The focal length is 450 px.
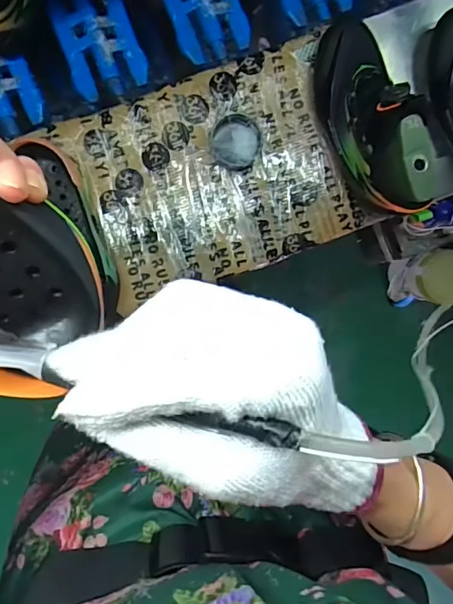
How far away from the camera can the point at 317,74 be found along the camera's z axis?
536 millimetres

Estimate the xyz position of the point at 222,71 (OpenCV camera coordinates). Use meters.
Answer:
(-0.005, -0.278, 0.549)

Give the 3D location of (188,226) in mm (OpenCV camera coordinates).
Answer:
(-46, -93, 562)

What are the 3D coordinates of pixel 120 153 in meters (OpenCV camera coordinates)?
(-0.128, -0.180, 0.548)

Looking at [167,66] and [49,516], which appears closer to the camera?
[49,516]

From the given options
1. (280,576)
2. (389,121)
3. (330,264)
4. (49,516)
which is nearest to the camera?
(280,576)

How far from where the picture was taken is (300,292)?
3.971 feet

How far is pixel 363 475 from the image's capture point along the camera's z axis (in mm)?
222

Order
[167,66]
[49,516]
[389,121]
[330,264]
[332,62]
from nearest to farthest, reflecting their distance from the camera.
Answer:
[49,516]
[389,121]
[332,62]
[167,66]
[330,264]

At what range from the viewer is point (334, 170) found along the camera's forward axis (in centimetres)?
56.6

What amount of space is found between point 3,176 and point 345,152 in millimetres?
447

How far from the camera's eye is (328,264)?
3.802 feet

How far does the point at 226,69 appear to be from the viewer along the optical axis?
550mm

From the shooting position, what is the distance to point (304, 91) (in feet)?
1.826

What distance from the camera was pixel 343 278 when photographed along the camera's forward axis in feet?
3.816

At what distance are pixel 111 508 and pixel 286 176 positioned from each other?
0.417 meters

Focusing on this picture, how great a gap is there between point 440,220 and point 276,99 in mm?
246

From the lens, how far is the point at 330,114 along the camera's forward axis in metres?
0.534

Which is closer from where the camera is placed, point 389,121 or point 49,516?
point 49,516

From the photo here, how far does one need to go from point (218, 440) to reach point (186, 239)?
403 mm

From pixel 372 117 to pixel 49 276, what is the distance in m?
0.397

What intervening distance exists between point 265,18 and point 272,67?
61.1cm
